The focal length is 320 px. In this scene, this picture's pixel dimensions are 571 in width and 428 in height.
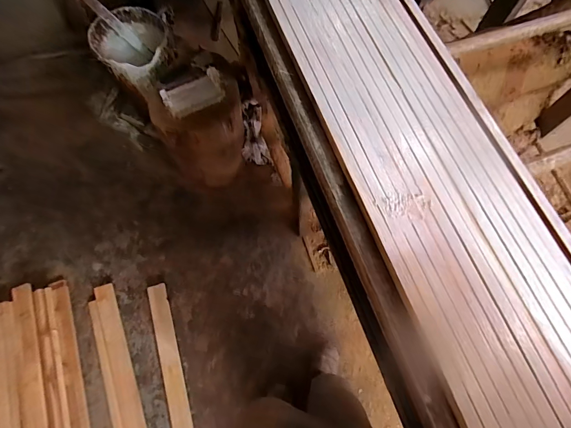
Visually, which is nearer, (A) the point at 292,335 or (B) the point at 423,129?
(B) the point at 423,129

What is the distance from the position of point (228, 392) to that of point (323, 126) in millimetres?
1040

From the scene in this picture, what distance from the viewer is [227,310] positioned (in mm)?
1294

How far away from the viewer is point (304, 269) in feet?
4.378

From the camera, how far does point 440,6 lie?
6.413 ft

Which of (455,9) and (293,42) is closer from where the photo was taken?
(293,42)

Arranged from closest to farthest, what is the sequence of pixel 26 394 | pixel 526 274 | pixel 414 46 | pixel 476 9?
pixel 526 274
pixel 414 46
pixel 26 394
pixel 476 9

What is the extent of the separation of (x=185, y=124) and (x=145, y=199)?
1.509ft

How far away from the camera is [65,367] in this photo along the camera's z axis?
121.3 cm

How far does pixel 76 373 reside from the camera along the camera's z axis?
1217mm

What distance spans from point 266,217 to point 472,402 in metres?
1.087

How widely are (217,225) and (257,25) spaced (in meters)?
0.899

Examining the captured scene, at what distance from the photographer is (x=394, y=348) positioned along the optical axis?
474 mm

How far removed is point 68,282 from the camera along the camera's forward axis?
1326 mm

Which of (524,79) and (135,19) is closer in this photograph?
(524,79)

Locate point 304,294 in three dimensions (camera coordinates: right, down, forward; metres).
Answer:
(0.078, 0.323, 1.303)

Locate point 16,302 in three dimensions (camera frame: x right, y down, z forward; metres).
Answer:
(-0.950, 0.314, 1.203)

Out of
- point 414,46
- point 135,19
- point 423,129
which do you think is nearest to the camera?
point 423,129

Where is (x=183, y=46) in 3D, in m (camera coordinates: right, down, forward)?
(-0.464, -0.767, 1.514)

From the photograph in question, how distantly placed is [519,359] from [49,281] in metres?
1.511

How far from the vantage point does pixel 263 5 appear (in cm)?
67.7

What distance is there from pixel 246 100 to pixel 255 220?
49.4 centimetres

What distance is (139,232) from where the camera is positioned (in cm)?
140.1
